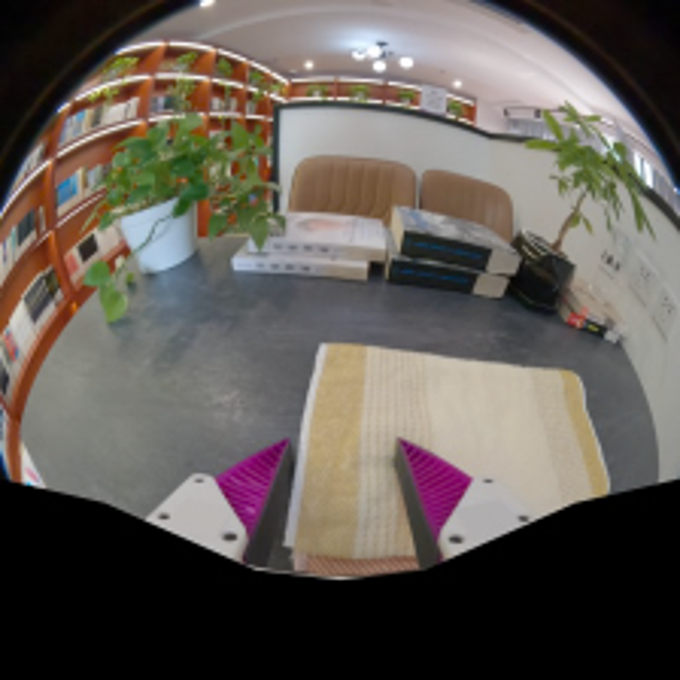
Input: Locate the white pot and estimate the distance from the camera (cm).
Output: (159, 232), 34.6 cm
